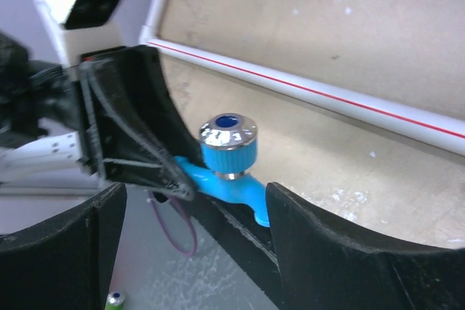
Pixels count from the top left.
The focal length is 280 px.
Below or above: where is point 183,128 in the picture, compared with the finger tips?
above

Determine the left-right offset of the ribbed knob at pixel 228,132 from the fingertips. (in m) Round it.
right 0.02 m

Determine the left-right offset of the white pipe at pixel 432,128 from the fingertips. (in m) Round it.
right 0.19 m

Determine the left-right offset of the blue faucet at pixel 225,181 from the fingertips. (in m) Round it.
right 0.02 m

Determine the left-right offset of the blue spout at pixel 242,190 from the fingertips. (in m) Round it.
right 0.03 m

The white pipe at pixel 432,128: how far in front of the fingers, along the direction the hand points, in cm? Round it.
8 cm

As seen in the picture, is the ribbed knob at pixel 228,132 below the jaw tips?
no

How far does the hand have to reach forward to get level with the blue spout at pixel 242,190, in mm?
27 mm

